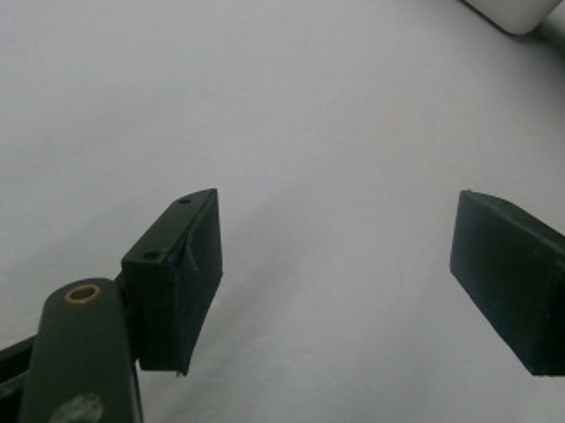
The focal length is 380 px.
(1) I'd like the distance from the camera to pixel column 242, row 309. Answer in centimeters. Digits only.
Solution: 15
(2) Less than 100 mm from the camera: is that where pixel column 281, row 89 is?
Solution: Nope.
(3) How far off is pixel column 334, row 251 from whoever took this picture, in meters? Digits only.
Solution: 0.17
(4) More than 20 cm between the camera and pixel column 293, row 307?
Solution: Nope.
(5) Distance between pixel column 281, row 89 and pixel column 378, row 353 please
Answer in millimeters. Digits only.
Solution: 143
